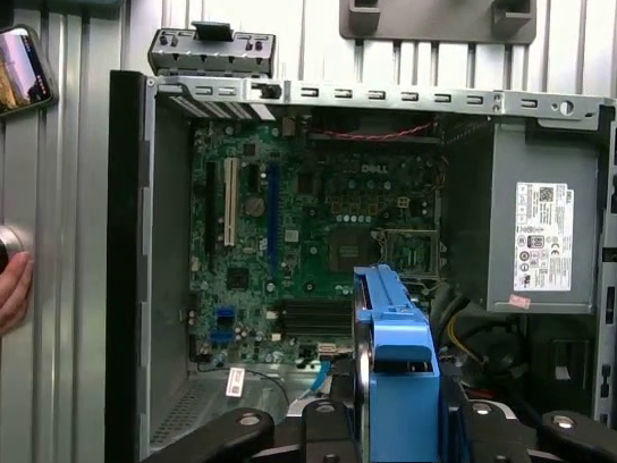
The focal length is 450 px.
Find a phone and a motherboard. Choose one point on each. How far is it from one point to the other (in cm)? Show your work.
Phone: at (26, 83), depth ≈ 43.9 cm
Motherboard: at (294, 208), depth ≈ 45.1 cm
Offset in the image plane ≈ 29.1 cm
Depth offset = 45.1 - 43.9 = 1.2 cm
Distance = √(offset in the image plane² + depth offset²) = √(29.1² + 1.2²) = 29.1 cm
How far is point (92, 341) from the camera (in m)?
0.462
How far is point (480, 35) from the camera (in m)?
0.470
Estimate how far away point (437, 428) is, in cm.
13.3
